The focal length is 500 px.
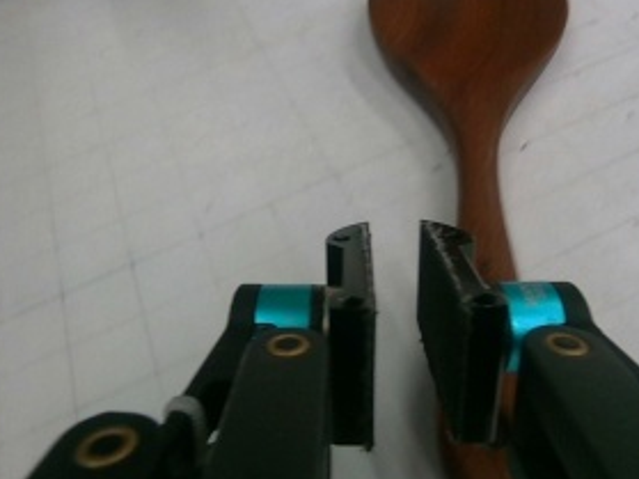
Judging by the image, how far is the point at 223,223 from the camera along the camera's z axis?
16.5cm

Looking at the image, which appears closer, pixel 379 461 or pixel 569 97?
pixel 379 461

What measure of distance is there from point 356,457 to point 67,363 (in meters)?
0.089

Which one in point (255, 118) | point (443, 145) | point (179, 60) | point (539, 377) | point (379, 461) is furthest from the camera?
point (179, 60)

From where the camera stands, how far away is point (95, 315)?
0.155 metres

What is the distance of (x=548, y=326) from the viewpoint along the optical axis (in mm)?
68

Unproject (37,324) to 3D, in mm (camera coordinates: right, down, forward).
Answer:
(-87, 26, 157)

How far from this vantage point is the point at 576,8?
0.192 metres

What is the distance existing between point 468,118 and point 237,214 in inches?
3.22

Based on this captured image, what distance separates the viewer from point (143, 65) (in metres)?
0.218

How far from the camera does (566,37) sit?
0.184m

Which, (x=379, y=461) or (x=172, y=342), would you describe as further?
(x=172, y=342)

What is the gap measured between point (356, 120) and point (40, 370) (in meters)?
0.129

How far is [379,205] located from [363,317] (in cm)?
8.8

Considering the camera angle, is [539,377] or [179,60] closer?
[539,377]

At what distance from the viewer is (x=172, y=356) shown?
0.143 meters

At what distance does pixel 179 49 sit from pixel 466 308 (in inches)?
7.62

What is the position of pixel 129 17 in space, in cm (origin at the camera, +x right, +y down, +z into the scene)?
(-8.9, -10.5, 24.0)

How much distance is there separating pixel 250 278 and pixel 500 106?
3.85 inches

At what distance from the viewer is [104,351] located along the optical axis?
0.485ft

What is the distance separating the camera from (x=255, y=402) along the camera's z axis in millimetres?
59

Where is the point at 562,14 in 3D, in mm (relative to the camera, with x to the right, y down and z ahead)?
(88, -81, 176)

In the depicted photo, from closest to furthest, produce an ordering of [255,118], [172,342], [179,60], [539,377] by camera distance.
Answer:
[539,377] → [172,342] → [255,118] → [179,60]
